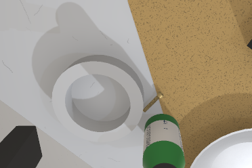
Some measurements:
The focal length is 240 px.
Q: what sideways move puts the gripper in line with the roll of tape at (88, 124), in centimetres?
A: left 7.5
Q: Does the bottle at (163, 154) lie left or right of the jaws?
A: right
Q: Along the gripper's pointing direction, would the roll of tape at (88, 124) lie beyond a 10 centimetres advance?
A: yes
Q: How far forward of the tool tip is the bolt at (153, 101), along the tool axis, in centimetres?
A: 16.7
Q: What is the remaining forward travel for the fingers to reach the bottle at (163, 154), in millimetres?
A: 99
